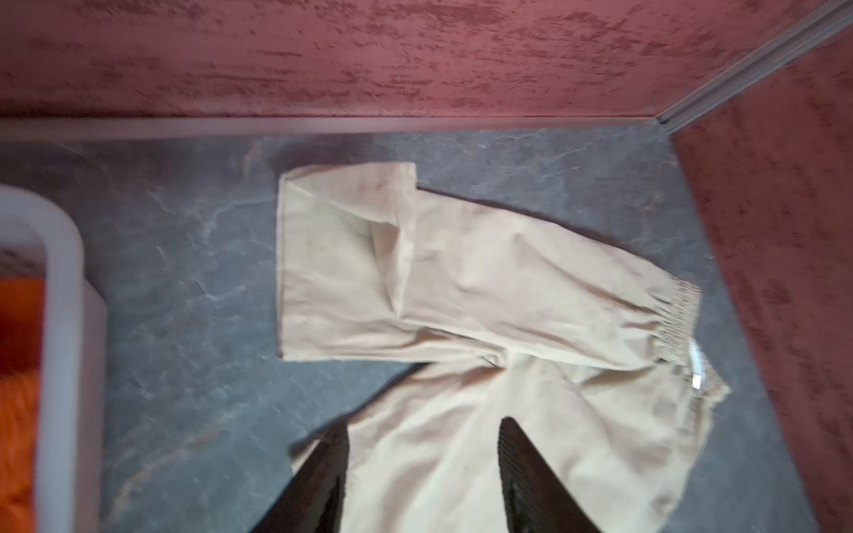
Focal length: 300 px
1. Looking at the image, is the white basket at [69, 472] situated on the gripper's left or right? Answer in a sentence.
The lateral correction needed for the white basket is to the left.
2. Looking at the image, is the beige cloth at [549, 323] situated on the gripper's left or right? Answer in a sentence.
The lateral correction needed for the beige cloth is to the right.
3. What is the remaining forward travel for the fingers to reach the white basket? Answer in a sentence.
The axial distance from the jaws to the white basket is 2.6 centimeters.
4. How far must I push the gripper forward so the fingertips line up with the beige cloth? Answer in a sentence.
Depth-wise, along the approach, the beige cloth lies in front of the fingers by 23.4 centimeters.
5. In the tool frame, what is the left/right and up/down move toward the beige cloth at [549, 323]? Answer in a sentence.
To line the gripper up with the beige cloth at [549, 323] in its own frame, it should move 15.7 centimeters to the right and 13.6 centimeters down.
